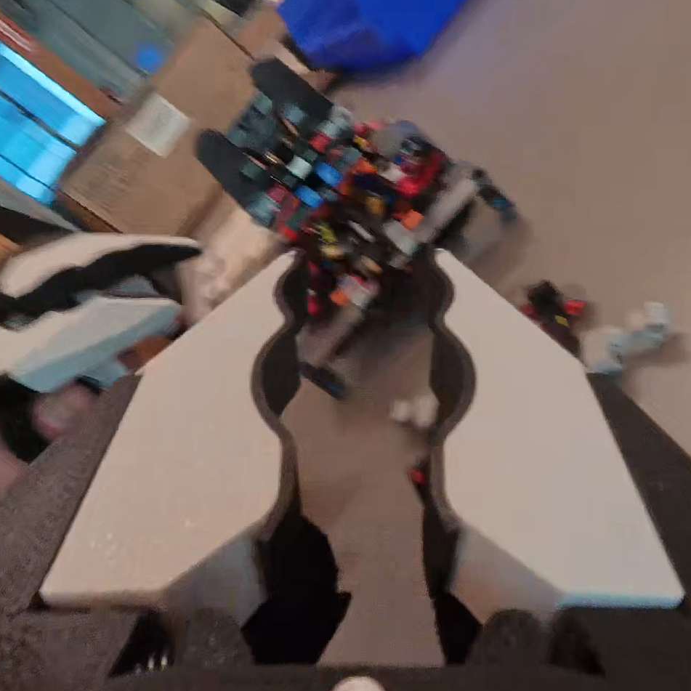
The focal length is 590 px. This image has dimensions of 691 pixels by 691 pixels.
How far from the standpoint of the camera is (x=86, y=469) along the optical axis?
79 millimetres

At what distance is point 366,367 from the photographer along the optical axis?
0.276 m

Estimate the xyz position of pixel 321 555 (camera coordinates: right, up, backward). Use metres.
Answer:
(-0.008, -0.077, -0.224)

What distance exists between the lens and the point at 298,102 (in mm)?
261

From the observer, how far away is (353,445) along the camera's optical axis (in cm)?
25.2

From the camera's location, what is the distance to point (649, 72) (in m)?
0.238

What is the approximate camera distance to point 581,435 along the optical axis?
8.2 cm

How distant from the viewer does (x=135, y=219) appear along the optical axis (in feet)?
2.334

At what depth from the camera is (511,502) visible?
2.89 inches

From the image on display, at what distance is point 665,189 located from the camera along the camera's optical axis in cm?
19.6
